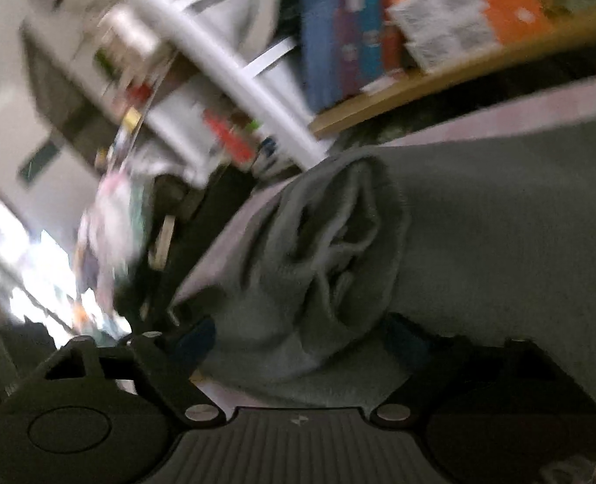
What's the distance to the surface at <238, 123> from the camera position?
Answer: 715 mm
What's the distance to the surface at <363, 105> from the camera position?
Answer: 368 mm
What's the distance to the surface at <34, 238> from the camera position?
Answer: 2079 mm
What's the distance to the surface at <428, 34> from the camera position?
Answer: 246 mm
What's the distance to the surface at <47, 124> from the camera position?
Answer: 1958 mm
What's the distance to the surface at <123, 286> from the camera position?
Answer: 549 mm
